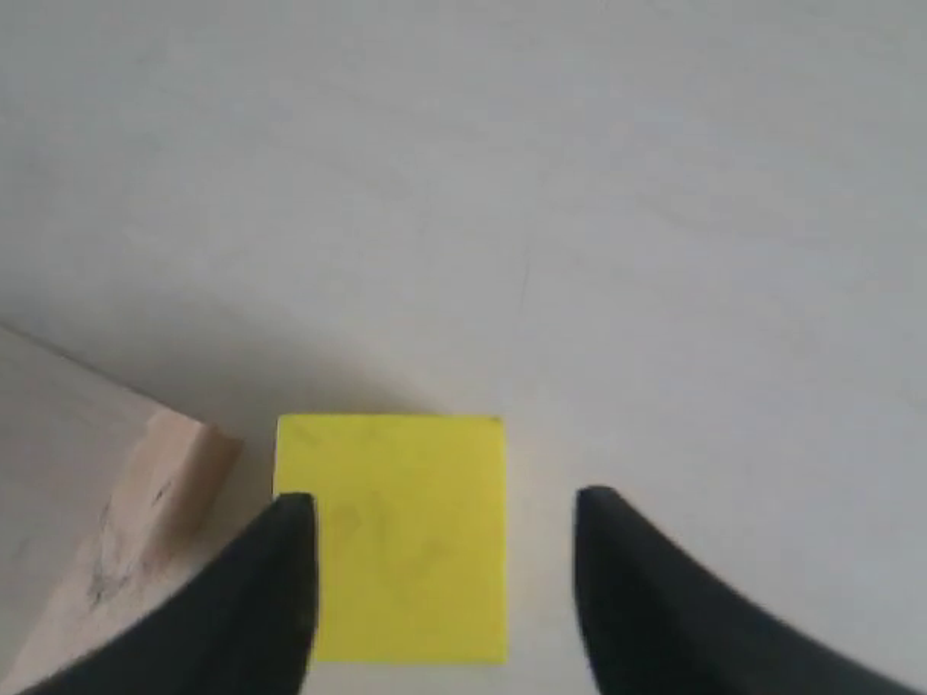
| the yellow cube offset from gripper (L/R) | 0.3 inches to the left |
